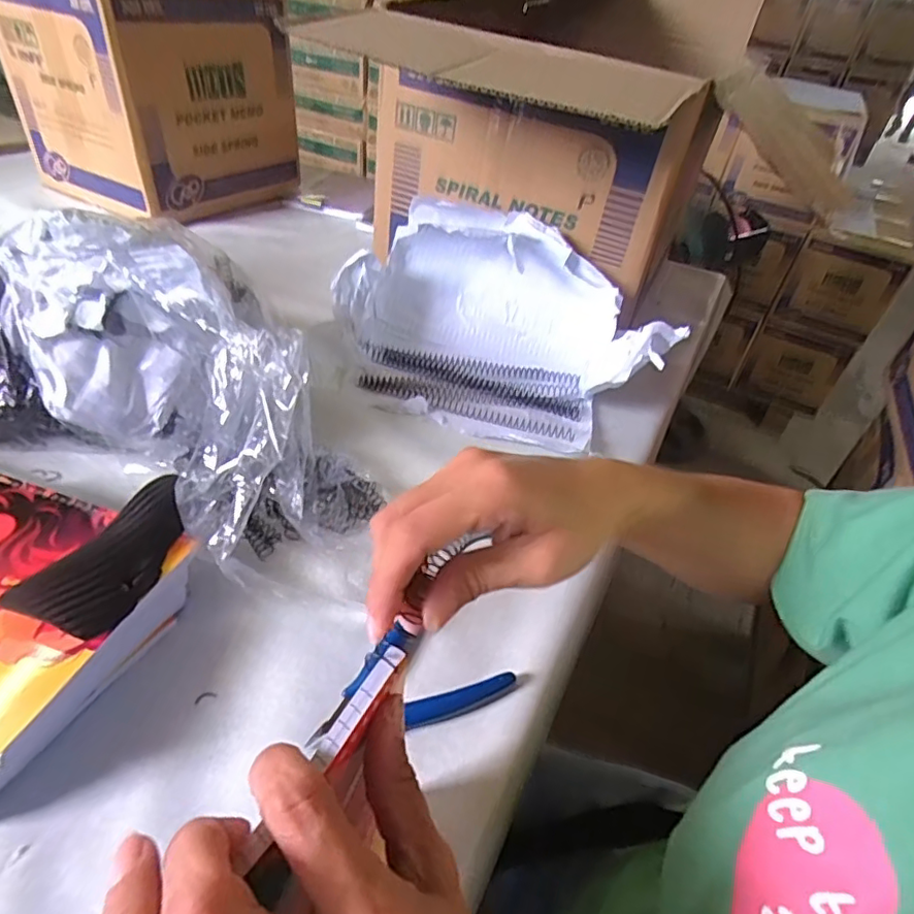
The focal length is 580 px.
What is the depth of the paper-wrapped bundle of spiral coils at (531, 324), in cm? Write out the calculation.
Opposite edges: (342, 266), (589, 449)
Real size ~ 31.6 cm
Size in the image = sqrt((589 - 342)**2 + (449 - 266)**2) = 307 px
Distance = focal length * real size / size in the image = 580 * 31.6 / 307 = 59.7 cm
